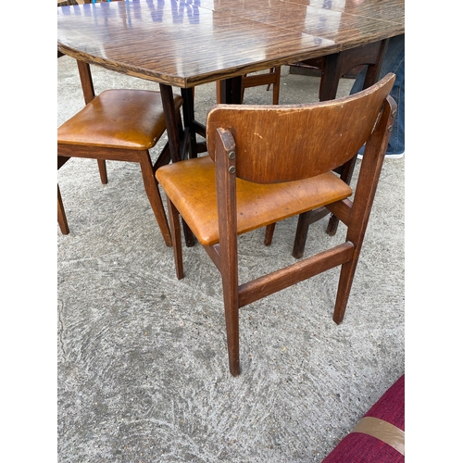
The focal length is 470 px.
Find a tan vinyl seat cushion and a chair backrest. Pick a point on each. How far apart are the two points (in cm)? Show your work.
Tan vinyl seat cushion: at (248, 194), depth: about 128.2 cm
Chair backrest: at (297, 134), depth: about 95.3 cm
Difference in the image plane: about 12.9 cm
Depth difference = 128.2 - 95.3 = 32.9 cm
Distance = sqrt(difference in the image plane^2 + depth difference^2) = sqrt(12.9^2 + 32.9^2) = 35.3 cm
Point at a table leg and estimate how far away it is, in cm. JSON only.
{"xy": [330, 93], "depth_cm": 145.8}
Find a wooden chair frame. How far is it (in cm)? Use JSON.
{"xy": [115, 156], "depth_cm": 158.5}
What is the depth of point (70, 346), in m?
1.46
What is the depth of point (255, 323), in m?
1.52
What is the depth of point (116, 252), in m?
1.79
